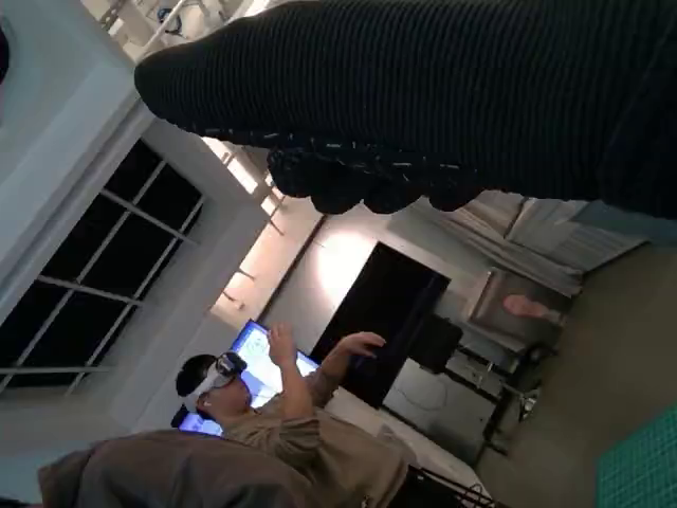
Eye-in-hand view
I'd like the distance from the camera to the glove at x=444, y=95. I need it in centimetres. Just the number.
6.5

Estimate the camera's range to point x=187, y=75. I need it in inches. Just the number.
3.2

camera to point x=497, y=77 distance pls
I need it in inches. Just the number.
2.4

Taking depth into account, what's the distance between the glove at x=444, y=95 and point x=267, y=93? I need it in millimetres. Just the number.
32

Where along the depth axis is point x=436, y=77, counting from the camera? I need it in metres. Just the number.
0.064

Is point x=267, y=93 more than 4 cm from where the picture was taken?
yep

